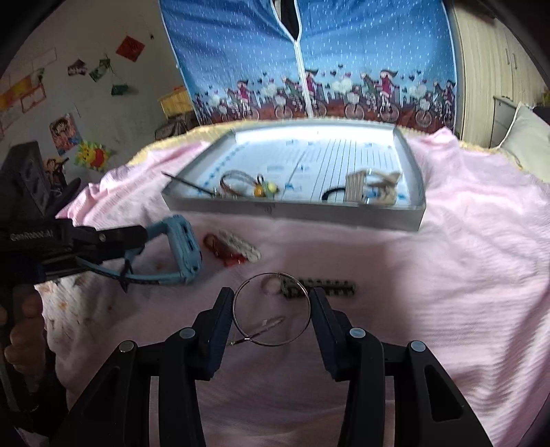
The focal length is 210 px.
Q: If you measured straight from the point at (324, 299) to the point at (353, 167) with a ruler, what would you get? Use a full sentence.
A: As the crow flies, the point at (324, 299) to the point at (353, 167) is 23.6 cm.
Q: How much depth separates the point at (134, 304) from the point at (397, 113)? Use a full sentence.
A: From the camera, the point at (397, 113) is more distant than the point at (134, 304) by 57.6 cm.
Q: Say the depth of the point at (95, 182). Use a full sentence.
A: The depth of the point at (95, 182) is 148.6 cm.
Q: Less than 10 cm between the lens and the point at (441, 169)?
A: nope
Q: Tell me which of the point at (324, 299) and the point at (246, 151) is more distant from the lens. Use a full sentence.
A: Of the two, the point at (324, 299) and the point at (246, 151), the farther is the point at (246, 151).
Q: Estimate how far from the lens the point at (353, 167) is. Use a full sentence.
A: The z-distance from the camera to the point at (353, 167) is 27.7 cm.
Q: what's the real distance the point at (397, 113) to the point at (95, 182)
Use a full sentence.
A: A string stretched from the point at (397, 113) to the point at (95, 182) would measure 244.3 cm.
